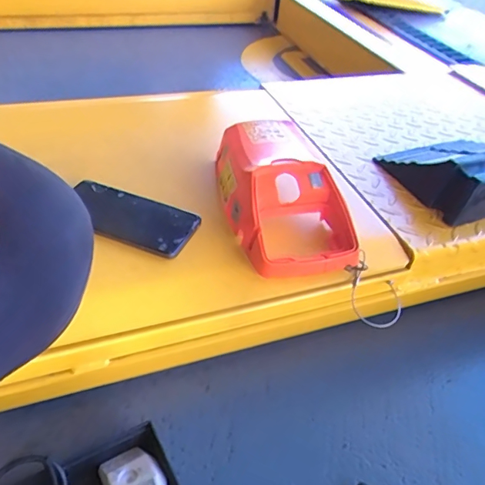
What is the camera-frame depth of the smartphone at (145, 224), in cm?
52.8
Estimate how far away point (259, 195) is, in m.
0.515
